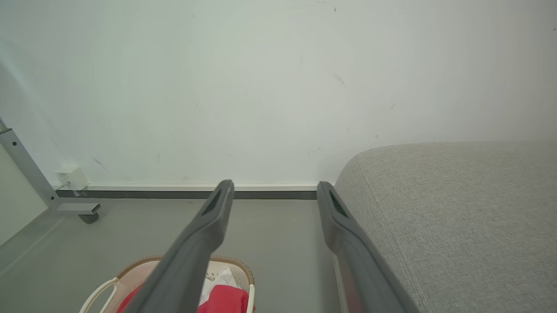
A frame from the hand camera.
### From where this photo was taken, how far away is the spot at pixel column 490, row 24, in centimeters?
Approx. 48.2 centimeters.

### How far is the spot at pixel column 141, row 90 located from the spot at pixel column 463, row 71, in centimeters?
Approx. 93.3 centimeters.

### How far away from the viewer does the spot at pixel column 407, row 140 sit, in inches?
Approx. 26.1 inches.

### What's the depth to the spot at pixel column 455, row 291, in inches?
Approx. 7.6 inches.

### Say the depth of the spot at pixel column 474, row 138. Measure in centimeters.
Approx. 64.0 centimeters.

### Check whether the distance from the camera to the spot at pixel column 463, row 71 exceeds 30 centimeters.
Yes.

